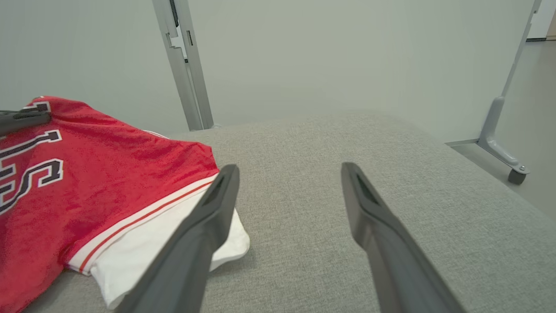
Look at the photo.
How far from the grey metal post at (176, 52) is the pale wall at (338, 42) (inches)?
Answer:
17in
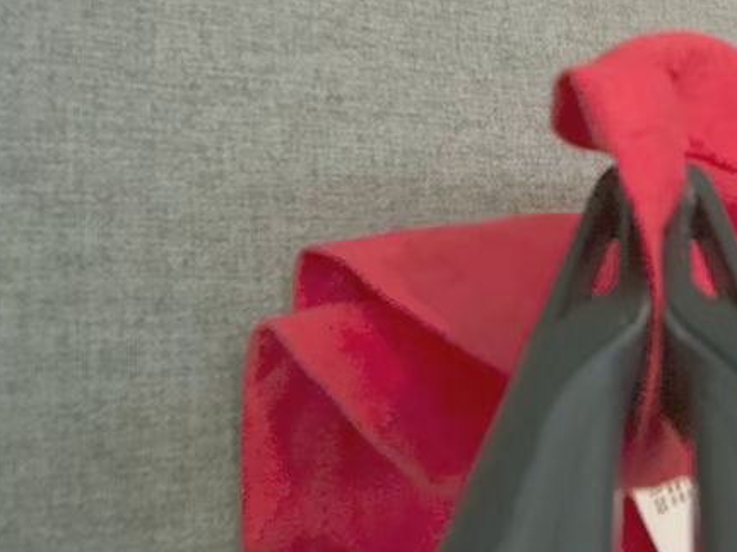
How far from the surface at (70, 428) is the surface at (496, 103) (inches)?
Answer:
4in
